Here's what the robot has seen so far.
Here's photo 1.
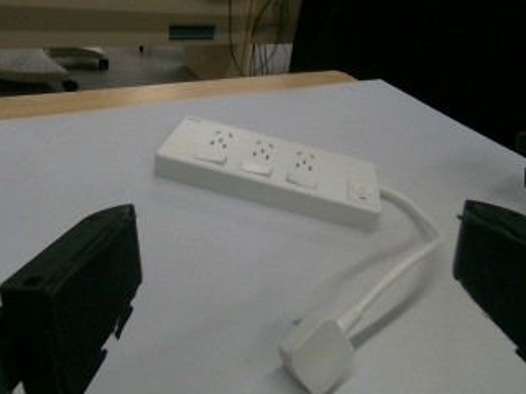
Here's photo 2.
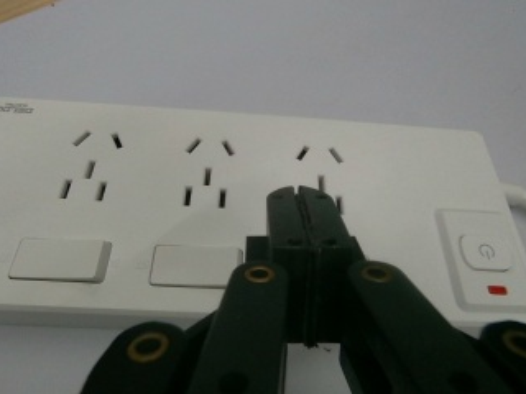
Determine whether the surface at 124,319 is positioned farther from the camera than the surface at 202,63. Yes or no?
no
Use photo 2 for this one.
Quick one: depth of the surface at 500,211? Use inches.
5.6 inches
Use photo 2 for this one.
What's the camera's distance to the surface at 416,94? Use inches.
8.1 inches
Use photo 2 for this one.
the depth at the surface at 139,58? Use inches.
7.8 inches
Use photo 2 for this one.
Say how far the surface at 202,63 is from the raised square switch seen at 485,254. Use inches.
6.6 inches
